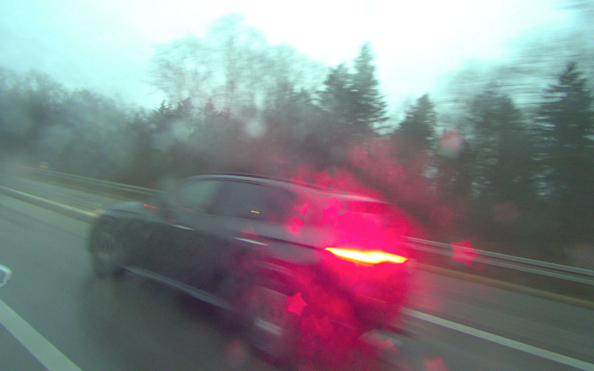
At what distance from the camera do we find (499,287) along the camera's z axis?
24.4ft

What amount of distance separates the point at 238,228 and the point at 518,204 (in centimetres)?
2899

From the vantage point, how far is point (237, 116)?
773 inches

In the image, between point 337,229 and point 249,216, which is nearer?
point 337,229

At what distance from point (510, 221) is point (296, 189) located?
2836 cm

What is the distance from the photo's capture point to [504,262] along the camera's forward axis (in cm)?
762

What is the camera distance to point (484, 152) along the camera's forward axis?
2953cm

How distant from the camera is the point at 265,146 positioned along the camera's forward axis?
37.0 meters

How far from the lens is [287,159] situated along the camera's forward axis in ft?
149

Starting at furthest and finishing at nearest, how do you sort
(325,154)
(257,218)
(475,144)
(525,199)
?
(325,154)
(475,144)
(525,199)
(257,218)

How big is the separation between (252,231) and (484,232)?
1230 cm

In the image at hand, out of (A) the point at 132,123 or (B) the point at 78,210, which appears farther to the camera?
(A) the point at 132,123

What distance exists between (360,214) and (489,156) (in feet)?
103

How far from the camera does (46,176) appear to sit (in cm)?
2223

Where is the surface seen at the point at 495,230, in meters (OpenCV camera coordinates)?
(7.81, 1.40, 12.12)

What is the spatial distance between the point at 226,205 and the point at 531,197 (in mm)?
30131

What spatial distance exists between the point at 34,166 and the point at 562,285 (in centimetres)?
3042

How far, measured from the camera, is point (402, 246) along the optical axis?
234 cm

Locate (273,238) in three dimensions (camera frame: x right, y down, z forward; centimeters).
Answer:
(-24, 41, 290)

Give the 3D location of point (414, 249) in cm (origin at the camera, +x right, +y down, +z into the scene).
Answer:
(84, 39, 222)

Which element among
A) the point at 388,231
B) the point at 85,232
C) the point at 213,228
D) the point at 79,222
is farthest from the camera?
the point at 79,222

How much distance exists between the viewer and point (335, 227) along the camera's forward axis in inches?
102

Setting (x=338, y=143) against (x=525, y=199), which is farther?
(x=338, y=143)
